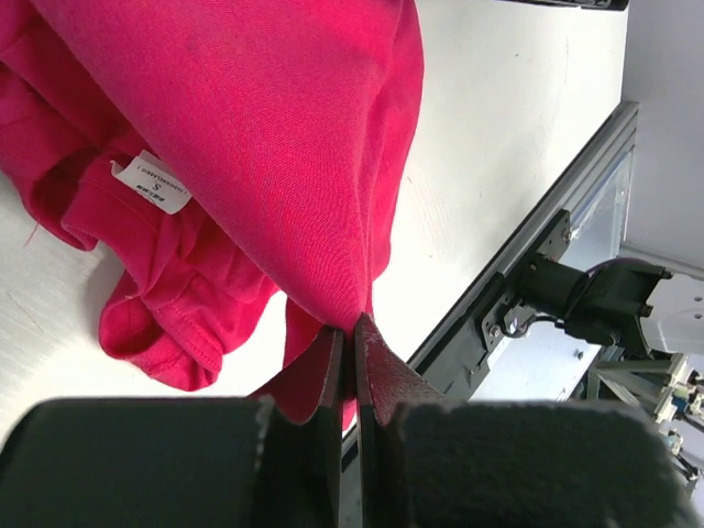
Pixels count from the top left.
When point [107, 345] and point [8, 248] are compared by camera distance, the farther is point [107, 345].
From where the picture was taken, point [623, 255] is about 79.9 cm away.
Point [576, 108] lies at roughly 47.9 cm from the camera.
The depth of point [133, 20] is 14.2 cm.
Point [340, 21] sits 19.3 cm from the camera.
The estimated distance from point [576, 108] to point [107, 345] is 50.7 cm.
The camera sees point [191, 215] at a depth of 19.3 cm.
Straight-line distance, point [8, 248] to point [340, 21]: 17.0 cm.
